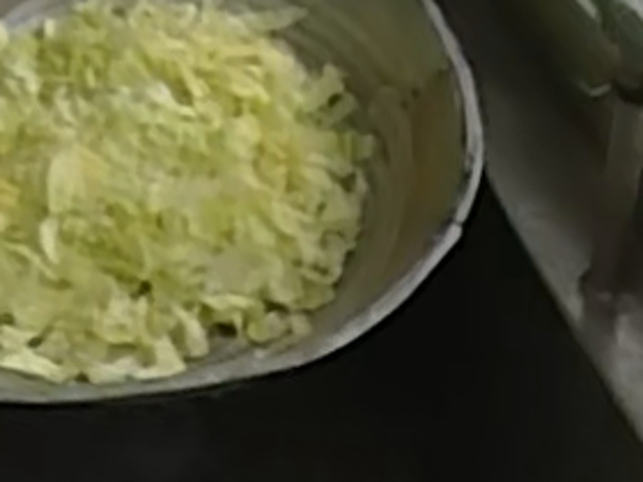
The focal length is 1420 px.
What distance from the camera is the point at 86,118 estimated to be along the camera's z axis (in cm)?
112.7

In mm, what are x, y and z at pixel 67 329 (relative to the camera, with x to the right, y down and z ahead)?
(-191, 66, 1059)

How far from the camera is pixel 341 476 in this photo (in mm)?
1300

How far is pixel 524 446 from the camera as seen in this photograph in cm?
124.7

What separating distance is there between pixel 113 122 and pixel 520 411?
430 millimetres

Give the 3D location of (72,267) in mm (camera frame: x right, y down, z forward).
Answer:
(-187, 20, 1059)

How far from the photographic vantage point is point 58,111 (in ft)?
3.645

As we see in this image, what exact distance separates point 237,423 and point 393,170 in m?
0.302

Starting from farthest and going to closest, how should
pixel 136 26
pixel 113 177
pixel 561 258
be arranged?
pixel 136 26 > pixel 113 177 > pixel 561 258

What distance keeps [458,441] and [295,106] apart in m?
0.334

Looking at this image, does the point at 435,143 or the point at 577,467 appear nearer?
the point at 435,143

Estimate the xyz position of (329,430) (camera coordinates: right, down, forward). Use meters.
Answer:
(0.007, 0.171, 1.285)

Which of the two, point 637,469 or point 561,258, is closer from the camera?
point 561,258

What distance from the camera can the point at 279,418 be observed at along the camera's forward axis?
50.71 inches

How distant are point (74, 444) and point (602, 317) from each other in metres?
0.569

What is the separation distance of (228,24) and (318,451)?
39.2 cm

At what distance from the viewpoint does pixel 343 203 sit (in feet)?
3.799

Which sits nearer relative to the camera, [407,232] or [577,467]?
[407,232]

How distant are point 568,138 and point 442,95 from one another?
0.359ft

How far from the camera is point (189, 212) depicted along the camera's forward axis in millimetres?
1082

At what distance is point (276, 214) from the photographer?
1117 mm

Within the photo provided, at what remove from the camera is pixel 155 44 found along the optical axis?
46.79 inches

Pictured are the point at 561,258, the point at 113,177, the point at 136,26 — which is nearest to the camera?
the point at 561,258
